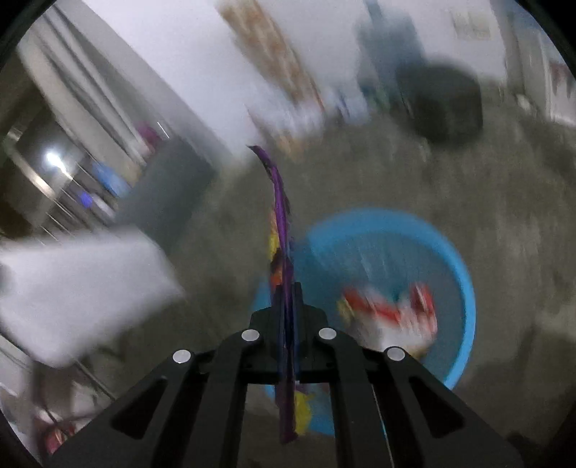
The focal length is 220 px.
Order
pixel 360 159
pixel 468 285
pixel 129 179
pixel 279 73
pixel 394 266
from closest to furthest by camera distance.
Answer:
pixel 468 285 < pixel 394 266 < pixel 360 159 < pixel 129 179 < pixel 279 73

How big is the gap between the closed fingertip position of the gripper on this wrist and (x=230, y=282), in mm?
587

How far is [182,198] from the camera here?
3.352 feet

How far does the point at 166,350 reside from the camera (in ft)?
2.218

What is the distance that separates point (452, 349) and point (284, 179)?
0.777 m

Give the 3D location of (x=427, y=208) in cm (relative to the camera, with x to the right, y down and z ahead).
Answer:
(33.0, -6.7, 43.7)

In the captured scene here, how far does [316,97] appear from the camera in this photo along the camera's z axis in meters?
1.063

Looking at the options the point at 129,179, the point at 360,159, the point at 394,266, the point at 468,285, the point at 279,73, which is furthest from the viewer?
the point at 279,73

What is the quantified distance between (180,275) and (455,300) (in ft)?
3.191

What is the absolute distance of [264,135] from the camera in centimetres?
119.9

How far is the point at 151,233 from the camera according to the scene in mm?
910

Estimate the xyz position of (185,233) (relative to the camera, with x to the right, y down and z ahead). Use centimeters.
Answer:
(-50.9, -2.3, 105.4)

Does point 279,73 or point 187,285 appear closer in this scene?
point 187,285

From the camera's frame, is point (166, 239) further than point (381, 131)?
Yes

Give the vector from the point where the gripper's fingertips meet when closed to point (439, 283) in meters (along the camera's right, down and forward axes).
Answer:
(0.173, 0.015, 0.073)

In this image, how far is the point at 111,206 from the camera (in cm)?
84.3

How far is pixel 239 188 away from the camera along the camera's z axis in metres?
1.019

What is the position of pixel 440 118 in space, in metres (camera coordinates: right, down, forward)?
(0.413, -0.317, 0.419)

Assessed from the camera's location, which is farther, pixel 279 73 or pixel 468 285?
pixel 279 73

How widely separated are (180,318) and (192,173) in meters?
0.722

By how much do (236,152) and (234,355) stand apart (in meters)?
1.194

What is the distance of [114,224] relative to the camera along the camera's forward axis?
0.766 metres

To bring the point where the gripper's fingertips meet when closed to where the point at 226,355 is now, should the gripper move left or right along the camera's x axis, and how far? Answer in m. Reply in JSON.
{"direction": "left", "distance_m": 0.022}

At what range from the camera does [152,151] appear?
89.6cm

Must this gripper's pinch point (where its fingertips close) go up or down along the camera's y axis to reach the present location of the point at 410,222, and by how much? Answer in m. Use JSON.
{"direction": "up", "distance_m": 0.054}

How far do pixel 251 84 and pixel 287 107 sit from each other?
0.284 meters

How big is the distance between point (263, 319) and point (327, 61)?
1.267 m
